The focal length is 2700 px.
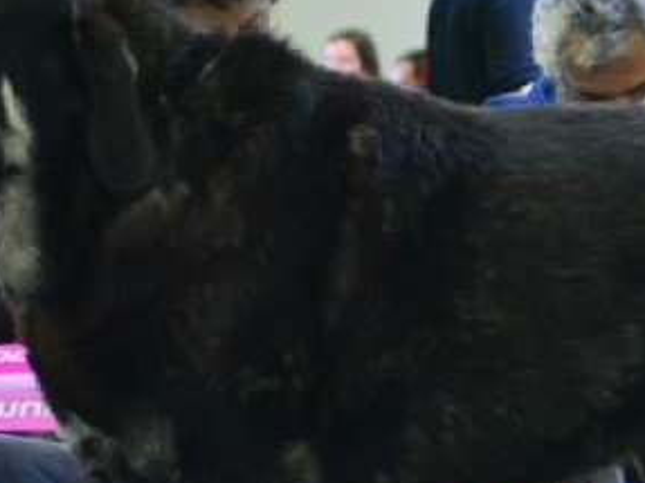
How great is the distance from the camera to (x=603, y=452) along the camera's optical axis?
3.60m

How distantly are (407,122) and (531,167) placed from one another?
176 millimetres

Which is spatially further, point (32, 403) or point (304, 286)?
point (32, 403)

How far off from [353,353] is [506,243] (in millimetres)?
250

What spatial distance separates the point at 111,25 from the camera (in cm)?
339

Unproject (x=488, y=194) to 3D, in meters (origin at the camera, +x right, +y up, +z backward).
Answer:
(0.22, 0.06, -3.50)

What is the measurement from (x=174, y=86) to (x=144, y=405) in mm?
405

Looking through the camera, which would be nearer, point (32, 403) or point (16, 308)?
point (16, 308)

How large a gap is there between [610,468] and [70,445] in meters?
0.74

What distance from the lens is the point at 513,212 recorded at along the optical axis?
3.50 meters

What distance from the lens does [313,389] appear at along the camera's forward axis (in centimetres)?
341

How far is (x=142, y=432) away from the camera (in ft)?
11.1

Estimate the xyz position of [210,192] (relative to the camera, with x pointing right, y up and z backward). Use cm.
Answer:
(-14, 6, -341)

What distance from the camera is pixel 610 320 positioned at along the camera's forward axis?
3524 millimetres

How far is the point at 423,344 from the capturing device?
11.4 ft

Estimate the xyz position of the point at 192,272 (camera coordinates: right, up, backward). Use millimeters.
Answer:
(-162, -39, -3380)

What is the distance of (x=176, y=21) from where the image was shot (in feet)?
11.4

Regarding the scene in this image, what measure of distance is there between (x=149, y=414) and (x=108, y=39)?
469mm

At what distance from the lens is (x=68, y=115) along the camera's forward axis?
341 centimetres

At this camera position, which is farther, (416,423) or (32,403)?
(32,403)

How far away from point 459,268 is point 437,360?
0.12 meters
